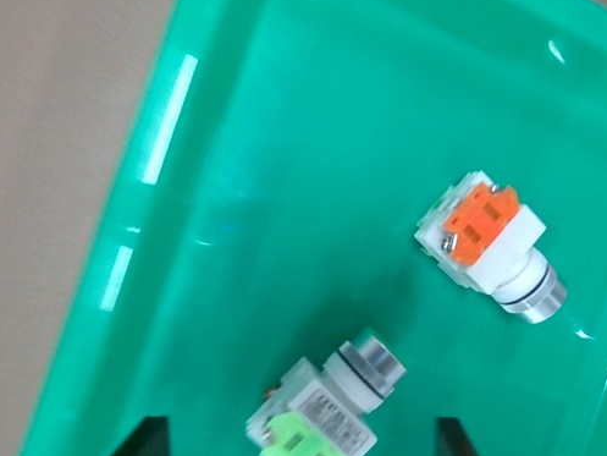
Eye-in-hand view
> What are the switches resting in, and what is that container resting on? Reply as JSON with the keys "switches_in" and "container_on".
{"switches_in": "green tray", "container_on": "grey-brown surface"}
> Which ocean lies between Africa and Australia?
The Indian Ocean lies between Africa and Australia.
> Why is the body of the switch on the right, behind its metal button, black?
It isn't black; the body of that switch is mostly white.
> What is the depth value of the green-block switch at (319,422)?
Looks like 7.2 inches.
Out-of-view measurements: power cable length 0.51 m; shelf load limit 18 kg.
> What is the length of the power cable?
0.51 m
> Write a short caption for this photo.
Push-button switches in a tray
